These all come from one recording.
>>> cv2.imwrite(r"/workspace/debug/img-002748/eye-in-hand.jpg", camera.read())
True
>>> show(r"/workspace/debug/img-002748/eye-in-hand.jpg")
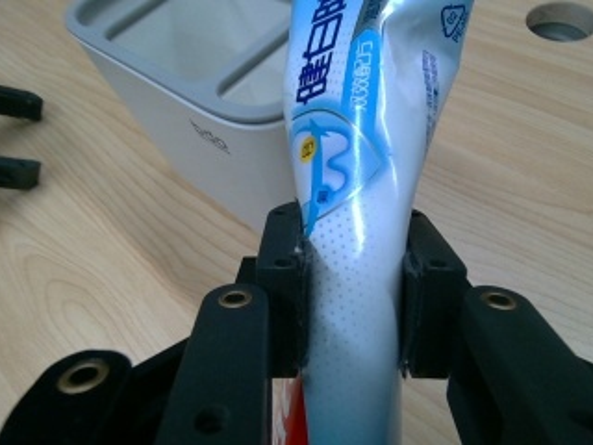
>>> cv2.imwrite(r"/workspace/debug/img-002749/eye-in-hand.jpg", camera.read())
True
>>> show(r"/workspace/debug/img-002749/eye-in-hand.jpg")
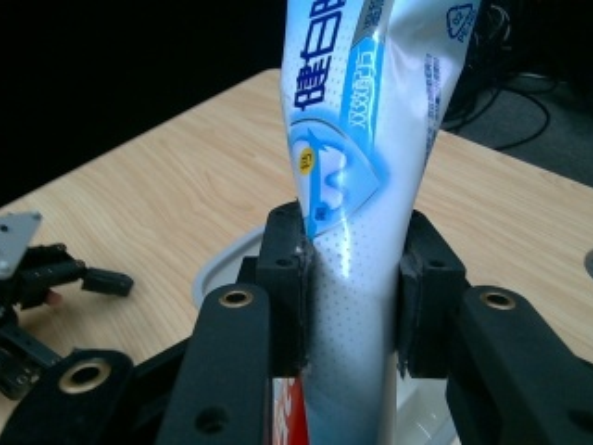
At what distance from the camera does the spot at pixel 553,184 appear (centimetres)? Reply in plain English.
38.6 cm.
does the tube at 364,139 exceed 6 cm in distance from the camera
yes
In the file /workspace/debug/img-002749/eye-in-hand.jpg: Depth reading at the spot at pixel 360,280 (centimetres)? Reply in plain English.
I'd estimate 8.2 cm.
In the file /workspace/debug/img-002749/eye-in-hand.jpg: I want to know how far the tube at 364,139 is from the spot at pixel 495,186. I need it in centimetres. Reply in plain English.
That's roughly 36.8 cm.
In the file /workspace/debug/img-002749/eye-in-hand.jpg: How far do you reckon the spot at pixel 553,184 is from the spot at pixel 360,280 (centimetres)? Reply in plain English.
Straight line: 39.1 cm.
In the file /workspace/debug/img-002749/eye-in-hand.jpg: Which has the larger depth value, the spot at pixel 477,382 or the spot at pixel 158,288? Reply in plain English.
That would be the spot at pixel 158,288.
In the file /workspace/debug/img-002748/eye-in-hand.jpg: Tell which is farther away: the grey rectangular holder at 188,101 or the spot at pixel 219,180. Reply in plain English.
Looks like the spot at pixel 219,180.
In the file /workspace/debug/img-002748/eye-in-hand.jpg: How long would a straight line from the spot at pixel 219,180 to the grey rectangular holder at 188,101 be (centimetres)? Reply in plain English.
The distance is about 6.3 cm.
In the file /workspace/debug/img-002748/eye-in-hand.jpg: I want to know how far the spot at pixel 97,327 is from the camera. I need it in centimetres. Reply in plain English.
The depth is 23.4 cm.
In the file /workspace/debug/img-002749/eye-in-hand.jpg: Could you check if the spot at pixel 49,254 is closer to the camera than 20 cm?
no
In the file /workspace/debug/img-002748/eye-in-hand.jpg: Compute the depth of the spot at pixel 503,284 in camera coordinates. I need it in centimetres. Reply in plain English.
20.3 cm from the camera.
